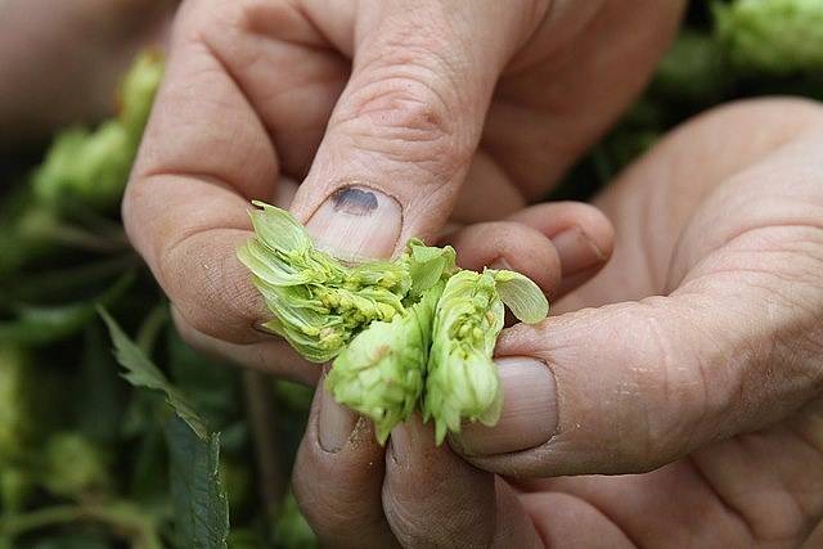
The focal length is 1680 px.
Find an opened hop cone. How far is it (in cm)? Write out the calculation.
Location: (390, 323)
Edges: (238, 256), (495, 369)
Size in pixels = sqrt((495 - 238)^2 + (369 - 256)^2) = 281 px
Physical size: about 4.4 cm
Distance from the camera = focal length * physical size / size in pixels = 1680 * 4.4 / 281 = 26.3 cm
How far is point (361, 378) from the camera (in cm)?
25.3
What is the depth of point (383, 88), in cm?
29.5
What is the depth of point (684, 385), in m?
0.265
